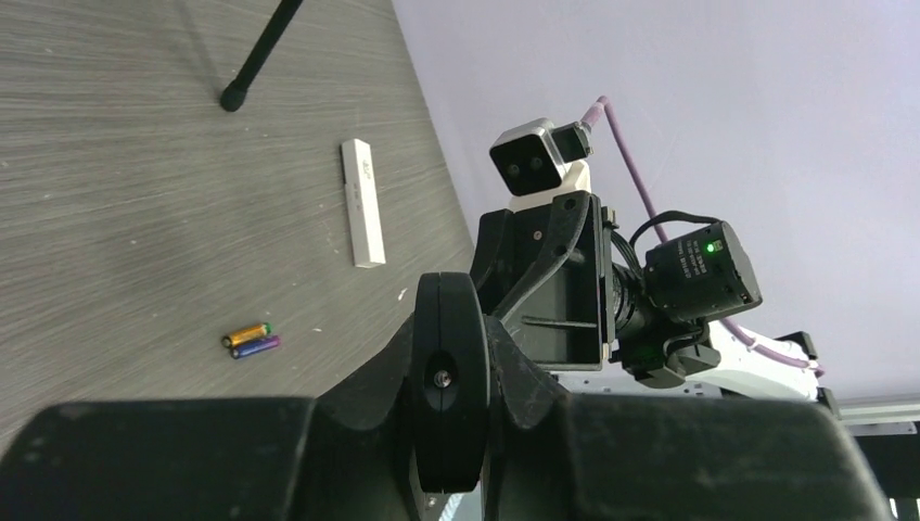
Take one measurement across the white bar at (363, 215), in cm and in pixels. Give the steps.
Physical size ≈ 15.5 cm
Edges: (353, 139), (370, 267)
Apparent size = √((370 − 353)² + (267 − 139)²) = 129 px
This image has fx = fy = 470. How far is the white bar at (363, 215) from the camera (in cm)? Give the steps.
Depth = focal length × physical size ÷ apparent size = 470 × 15.5 ÷ 129 = 56.5 cm
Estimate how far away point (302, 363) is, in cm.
43.7
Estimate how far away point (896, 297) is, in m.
0.711
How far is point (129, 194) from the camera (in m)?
0.330
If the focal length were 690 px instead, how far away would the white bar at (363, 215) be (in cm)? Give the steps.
Depth = focal length × physical size ÷ apparent size = 690 × 15.5 ÷ 129 = 82.9 cm
